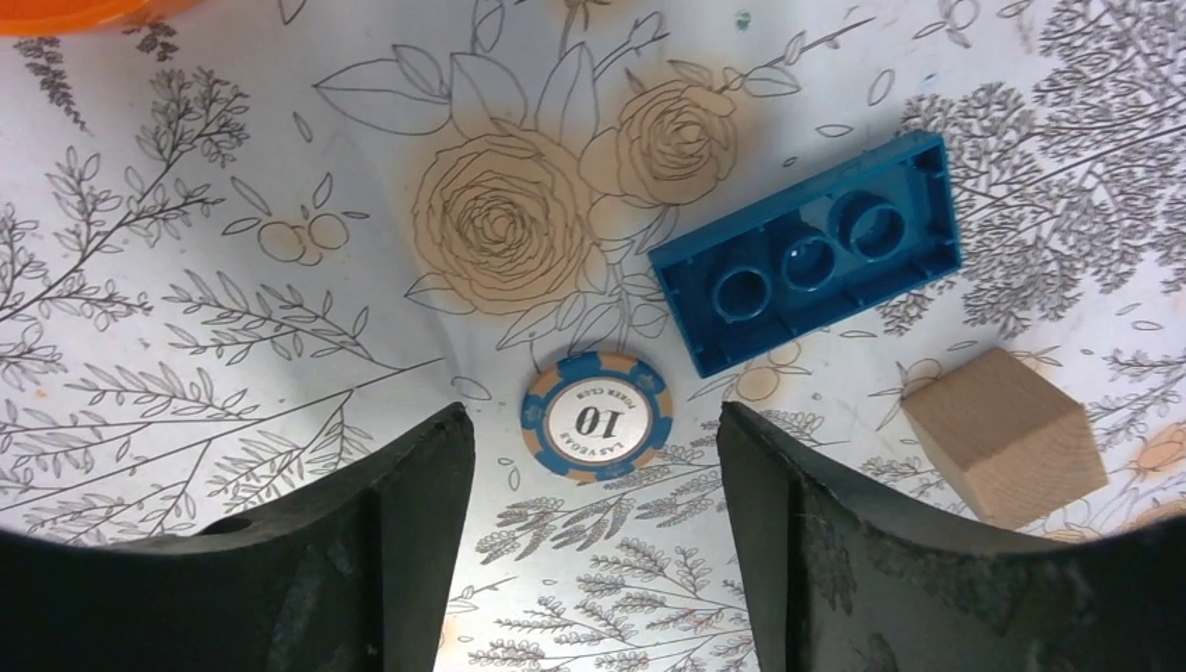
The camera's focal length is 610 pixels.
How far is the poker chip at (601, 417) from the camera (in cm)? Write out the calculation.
True span: about 4.0 cm
Opposite edges: (520, 417), (672, 417)
Apparent span = 672 - 520 = 152 px
Depth = focal length * true span / apparent span = 610 * 4.0 / 152 = 16.1 cm
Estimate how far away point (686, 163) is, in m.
0.131
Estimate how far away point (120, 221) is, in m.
0.125
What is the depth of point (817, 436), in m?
0.171
